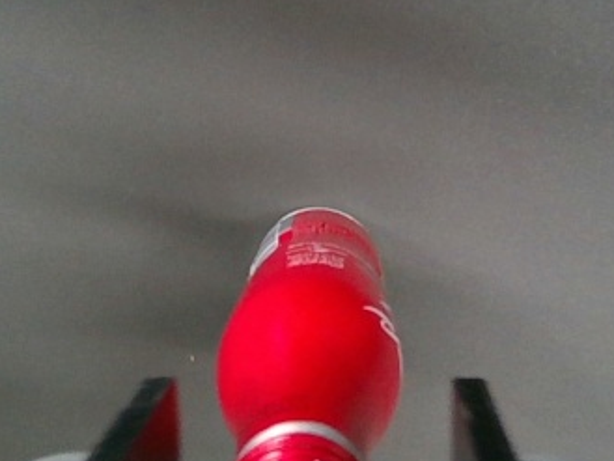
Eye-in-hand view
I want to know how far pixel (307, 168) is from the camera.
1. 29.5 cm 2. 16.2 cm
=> 1.
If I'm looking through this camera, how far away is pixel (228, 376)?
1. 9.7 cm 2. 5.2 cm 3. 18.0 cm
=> 3.
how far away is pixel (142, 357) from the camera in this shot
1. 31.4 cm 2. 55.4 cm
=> 1.
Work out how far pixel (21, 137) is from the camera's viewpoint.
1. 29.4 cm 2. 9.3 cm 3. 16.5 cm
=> 1.
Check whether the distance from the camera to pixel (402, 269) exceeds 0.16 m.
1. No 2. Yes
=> 2.
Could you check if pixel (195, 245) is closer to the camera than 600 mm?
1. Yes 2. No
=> 1.
